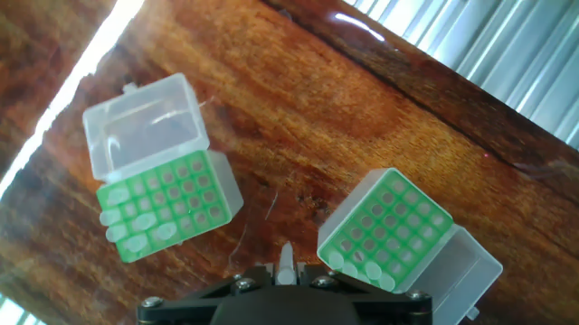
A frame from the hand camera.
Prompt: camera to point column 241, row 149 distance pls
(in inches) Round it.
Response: 22 inches

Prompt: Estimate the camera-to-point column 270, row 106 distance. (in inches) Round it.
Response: 22 inches

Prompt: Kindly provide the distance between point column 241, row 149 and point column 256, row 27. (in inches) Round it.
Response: 7 inches

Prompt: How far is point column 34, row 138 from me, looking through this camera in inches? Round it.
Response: 22 inches

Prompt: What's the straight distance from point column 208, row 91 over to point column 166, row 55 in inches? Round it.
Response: 3 inches

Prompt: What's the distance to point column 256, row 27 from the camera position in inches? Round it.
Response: 22 inches

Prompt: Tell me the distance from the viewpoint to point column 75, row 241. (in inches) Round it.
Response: 22 inches

